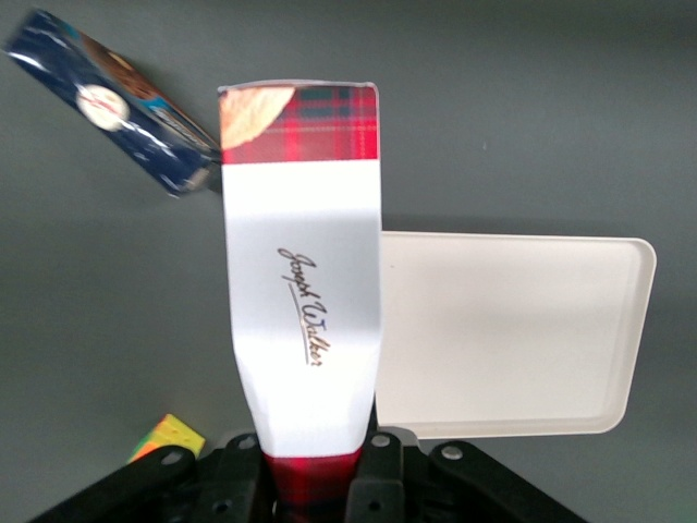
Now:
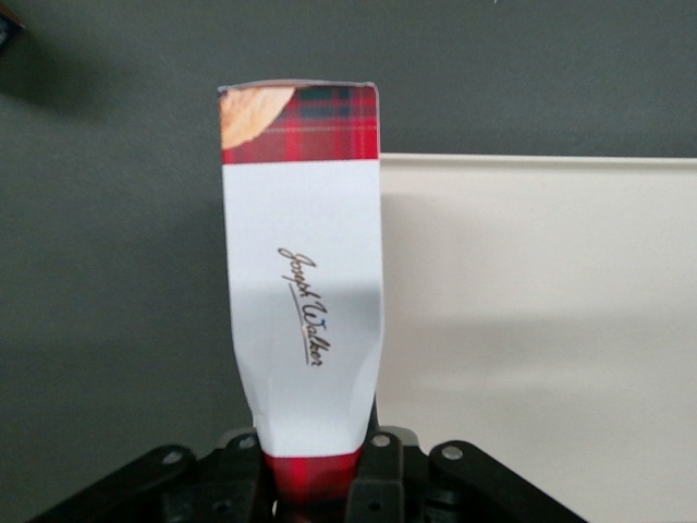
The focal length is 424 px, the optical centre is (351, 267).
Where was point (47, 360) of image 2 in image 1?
hidden
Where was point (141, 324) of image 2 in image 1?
hidden
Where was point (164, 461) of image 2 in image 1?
on the gripper
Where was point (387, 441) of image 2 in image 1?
on the gripper
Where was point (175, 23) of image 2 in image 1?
hidden
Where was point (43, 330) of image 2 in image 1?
hidden
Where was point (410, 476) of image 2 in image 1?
on the gripper
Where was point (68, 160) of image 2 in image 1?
hidden
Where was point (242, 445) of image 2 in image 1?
on the gripper
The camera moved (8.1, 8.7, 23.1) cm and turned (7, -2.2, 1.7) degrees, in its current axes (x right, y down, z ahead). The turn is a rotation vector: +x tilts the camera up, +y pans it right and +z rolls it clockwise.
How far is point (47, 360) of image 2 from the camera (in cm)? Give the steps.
In image 1: hidden, so can't triangulate
Depth ≈ 25.9 cm
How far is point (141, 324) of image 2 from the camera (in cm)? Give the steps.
In image 1: hidden, so can't triangulate
Depth ≈ 26.0 cm
